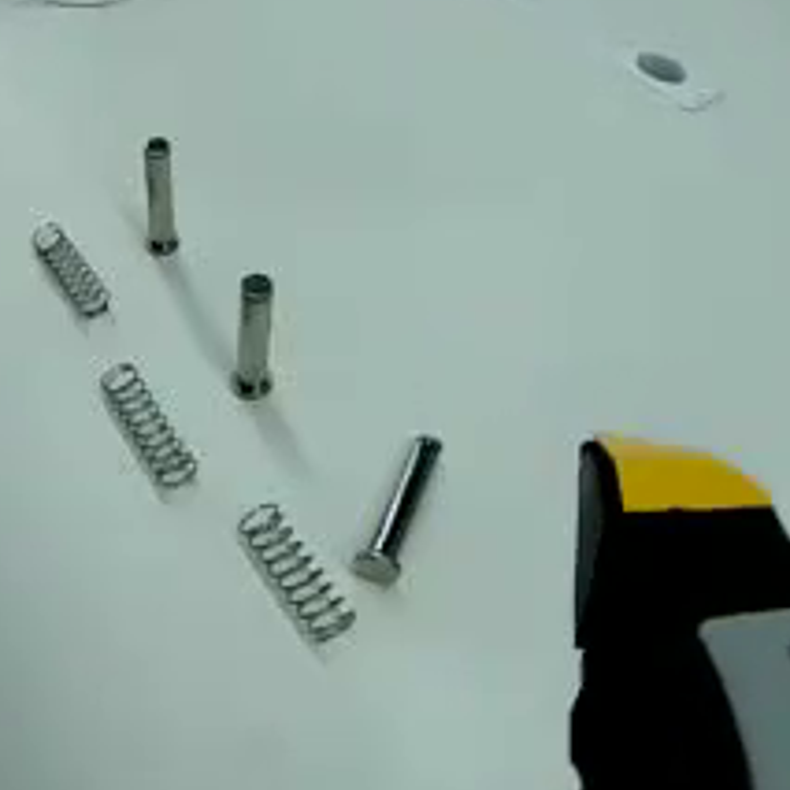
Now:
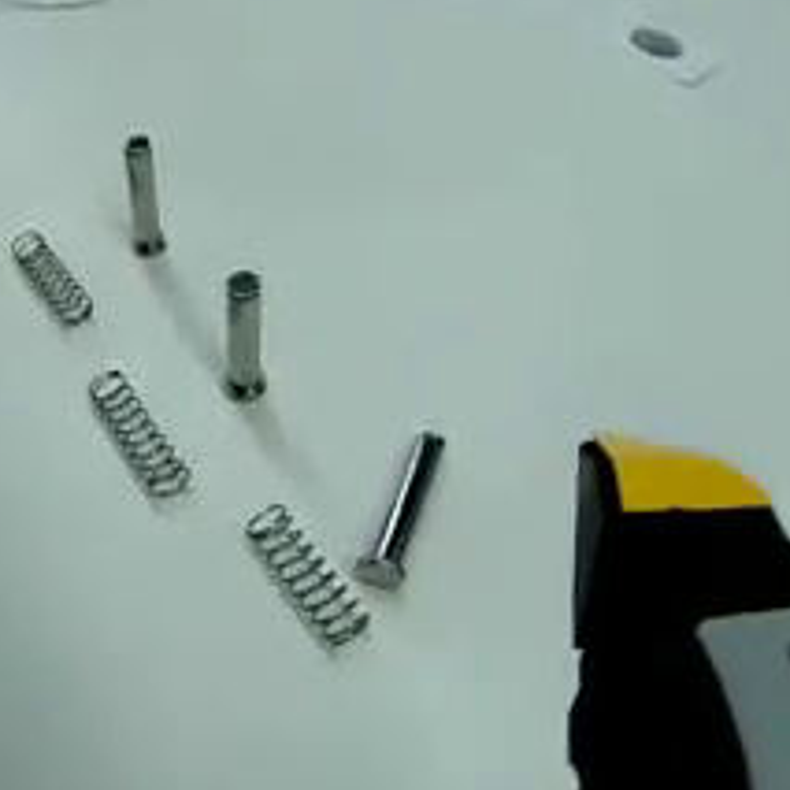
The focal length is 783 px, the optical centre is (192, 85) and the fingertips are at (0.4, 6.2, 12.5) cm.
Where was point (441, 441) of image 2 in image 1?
[437, 444]
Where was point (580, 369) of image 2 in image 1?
[575, 378]
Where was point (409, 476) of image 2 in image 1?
[406, 477]
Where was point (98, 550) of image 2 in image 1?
[103, 542]
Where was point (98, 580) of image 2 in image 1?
[105, 566]
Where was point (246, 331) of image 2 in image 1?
[257, 331]
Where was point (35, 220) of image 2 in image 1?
[55, 214]
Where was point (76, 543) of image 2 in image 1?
[85, 530]
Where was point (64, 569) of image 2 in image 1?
[73, 555]
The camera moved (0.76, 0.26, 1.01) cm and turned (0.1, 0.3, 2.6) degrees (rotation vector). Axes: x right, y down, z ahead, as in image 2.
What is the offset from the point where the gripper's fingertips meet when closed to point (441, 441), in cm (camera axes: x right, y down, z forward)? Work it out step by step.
Match in image 1: (437, 444)
Lens distortion: too large to triangulate
Depth by eye: about 24.4 cm
Right of the camera: about 8.7 cm
Down from the camera: about 12.4 cm
From the fingertips = (right, down, depth) - fingertips = (8.7, 12.4, 24.4) - (0.4, 6.2, 12.5) = (8.3, 6.2, 11.9) cm
Between the fingers? no
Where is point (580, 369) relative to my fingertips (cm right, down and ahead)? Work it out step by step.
Match in image 1: (575, 378)
Lens distortion: too large to triangulate
Depth by eye: about 27.0 cm
Right of the camera: about 15.4 cm
Down from the camera: about 11.3 cm
From the fingertips = (right, down, depth) - fingertips = (15.4, 11.3, 27.0) - (0.4, 6.2, 12.5) = (15.0, 5.1, 14.5) cm
Between the fingers? no
